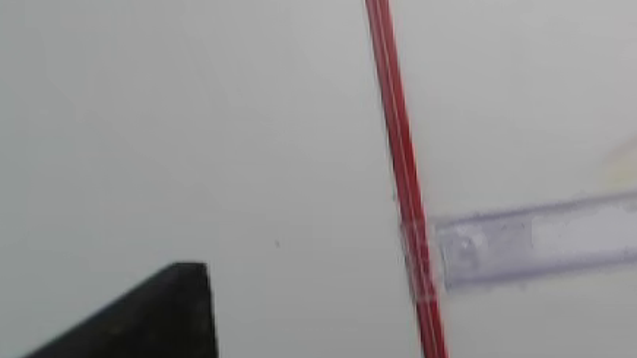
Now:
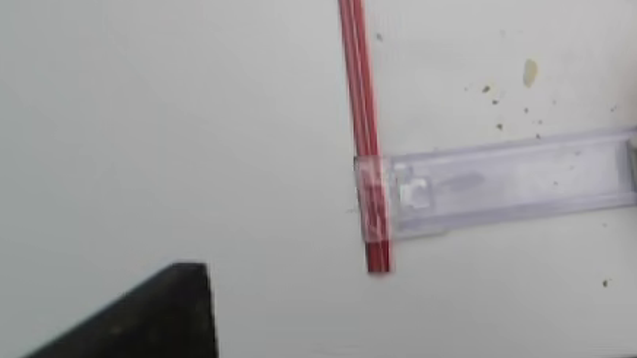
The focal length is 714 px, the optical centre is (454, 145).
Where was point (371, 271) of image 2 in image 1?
out of view
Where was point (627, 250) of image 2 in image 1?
out of view
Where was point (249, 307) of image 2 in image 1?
out of view
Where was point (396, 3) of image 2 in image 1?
[479, 353]
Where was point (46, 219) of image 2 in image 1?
out of view
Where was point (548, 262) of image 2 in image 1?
out of view
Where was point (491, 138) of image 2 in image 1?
out of view
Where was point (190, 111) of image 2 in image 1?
out of view
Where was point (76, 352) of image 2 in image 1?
on the gripper
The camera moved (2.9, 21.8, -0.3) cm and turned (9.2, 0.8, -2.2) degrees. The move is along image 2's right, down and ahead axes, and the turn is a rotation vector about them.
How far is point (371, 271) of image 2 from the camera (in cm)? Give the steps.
Match in image 1: out of view, so can't triangulate
Estimated depth ≈ 32.0 cm
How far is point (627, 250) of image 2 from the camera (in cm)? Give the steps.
Match in image 1: out of view, so can't triangulate
Estimated depth ≈ 31.7 cm
